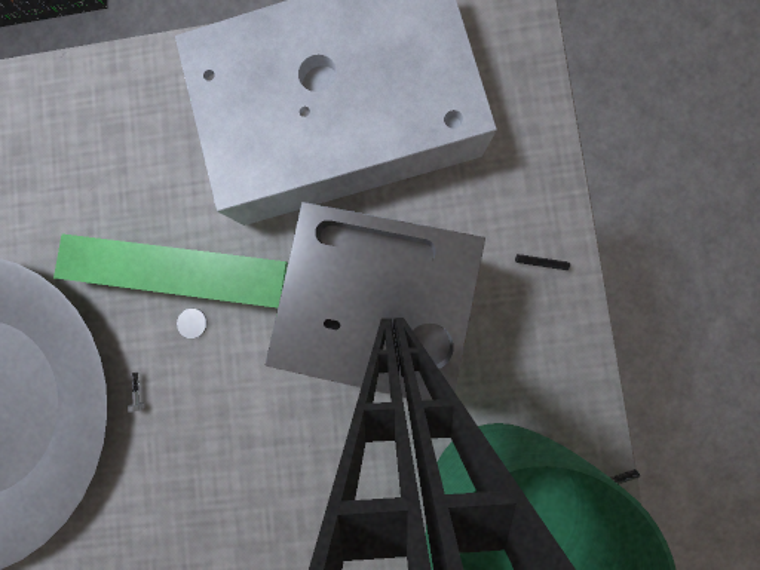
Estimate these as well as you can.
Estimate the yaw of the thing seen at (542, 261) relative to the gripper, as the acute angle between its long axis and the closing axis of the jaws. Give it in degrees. 12°
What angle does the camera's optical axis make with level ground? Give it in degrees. 85°
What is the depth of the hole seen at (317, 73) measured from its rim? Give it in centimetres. 1cm
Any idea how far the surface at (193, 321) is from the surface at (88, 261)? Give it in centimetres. 8cm
